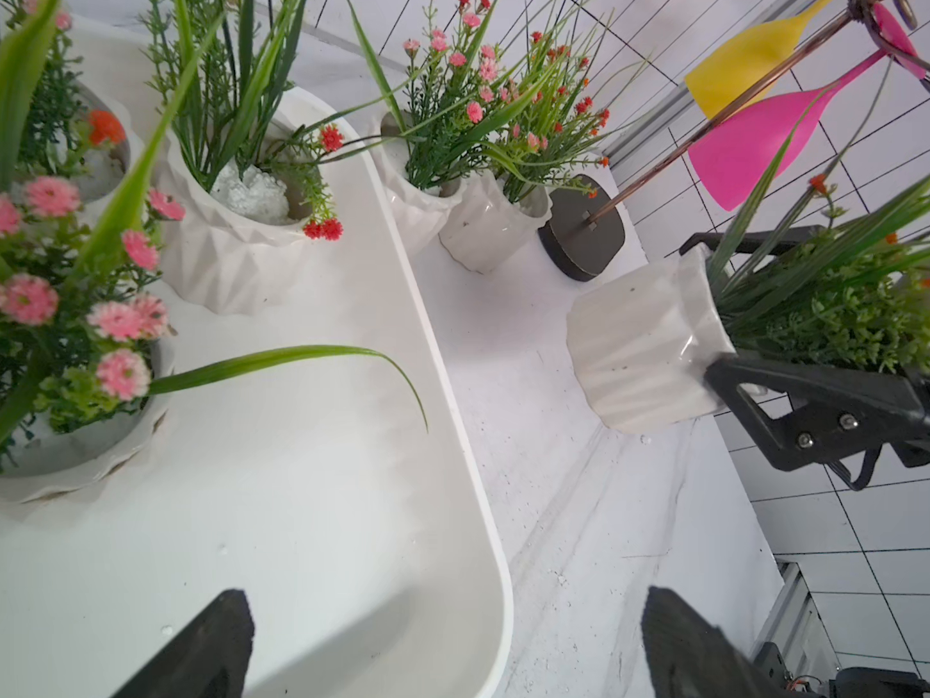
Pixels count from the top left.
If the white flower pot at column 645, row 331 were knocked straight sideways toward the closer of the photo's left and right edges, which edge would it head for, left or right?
right

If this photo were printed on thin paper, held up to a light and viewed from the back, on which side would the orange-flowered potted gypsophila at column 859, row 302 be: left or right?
left

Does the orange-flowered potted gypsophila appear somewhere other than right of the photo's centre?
no

